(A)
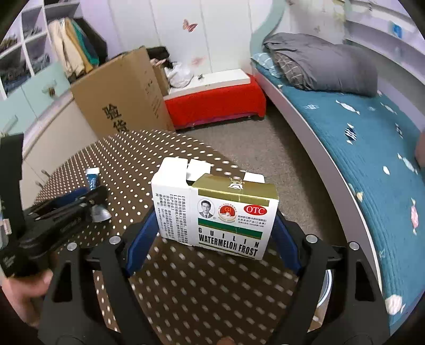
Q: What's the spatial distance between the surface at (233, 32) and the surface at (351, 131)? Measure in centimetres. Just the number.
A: 119.6
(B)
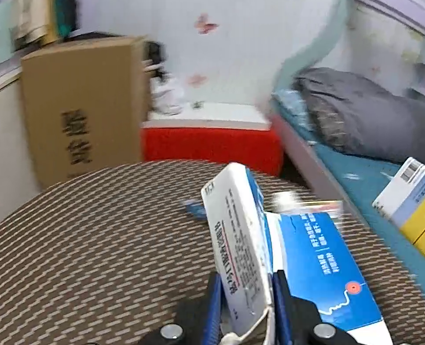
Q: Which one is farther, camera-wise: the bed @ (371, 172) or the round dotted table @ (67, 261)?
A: bed
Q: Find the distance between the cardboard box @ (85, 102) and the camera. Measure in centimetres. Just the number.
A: 85.9
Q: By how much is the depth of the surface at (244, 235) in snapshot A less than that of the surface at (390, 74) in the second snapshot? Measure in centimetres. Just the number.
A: 155.2
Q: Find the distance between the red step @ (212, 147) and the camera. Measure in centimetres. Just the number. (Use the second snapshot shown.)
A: 143.4
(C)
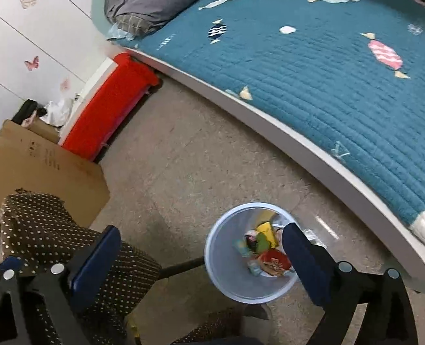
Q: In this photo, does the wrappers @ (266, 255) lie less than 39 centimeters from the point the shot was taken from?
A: no
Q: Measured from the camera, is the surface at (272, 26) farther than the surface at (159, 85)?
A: no
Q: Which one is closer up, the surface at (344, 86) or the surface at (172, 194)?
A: surface at (344, 86)
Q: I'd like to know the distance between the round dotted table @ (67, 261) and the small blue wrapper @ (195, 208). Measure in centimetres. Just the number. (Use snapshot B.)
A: 16.0
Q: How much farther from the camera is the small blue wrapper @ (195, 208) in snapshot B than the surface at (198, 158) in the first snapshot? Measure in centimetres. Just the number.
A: 11.9
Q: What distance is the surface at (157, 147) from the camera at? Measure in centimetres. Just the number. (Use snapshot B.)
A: 138.0
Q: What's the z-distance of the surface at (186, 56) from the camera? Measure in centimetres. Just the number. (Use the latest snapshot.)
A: 55.6
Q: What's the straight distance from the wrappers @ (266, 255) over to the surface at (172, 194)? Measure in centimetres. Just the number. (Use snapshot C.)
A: 53.5
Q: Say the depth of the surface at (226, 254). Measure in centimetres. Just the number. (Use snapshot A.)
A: 12.1
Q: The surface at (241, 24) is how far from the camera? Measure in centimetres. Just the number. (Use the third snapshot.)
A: 49.0
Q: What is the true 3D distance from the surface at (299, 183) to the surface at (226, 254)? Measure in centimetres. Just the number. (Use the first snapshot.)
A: 94.3
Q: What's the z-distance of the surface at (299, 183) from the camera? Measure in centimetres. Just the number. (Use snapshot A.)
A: 90.9
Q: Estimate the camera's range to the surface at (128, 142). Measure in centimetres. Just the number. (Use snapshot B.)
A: 99.0
